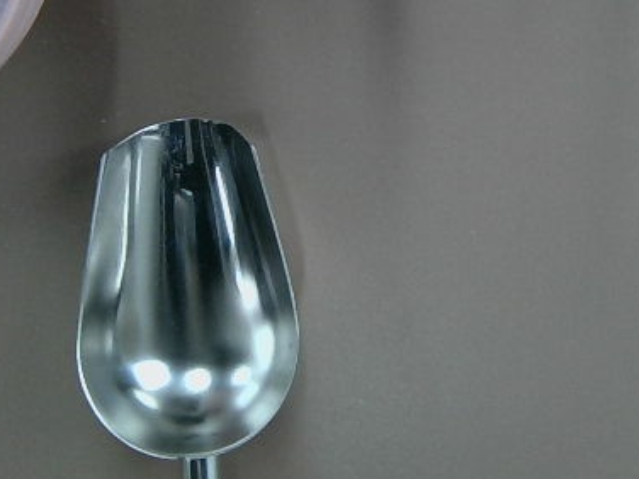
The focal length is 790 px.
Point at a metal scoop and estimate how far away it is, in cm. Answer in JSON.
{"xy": [187, 309], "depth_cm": 35.0}
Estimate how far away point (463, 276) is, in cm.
38.3
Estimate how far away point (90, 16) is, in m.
0.365
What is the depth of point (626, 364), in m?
0.389
